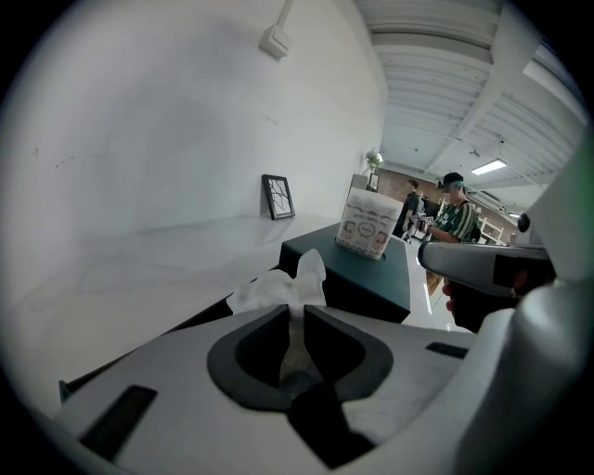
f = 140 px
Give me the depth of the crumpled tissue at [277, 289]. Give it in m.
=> Roughly 0.110 m
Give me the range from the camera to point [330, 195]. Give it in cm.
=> Roughly 90.0 cm
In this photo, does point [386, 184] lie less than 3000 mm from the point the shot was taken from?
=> No
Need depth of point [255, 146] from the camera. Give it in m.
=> Roughly 0.368 m
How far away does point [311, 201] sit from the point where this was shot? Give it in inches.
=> Roughly 28.9 in
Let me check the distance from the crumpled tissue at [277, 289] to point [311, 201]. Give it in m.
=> Roughly 0.675 m
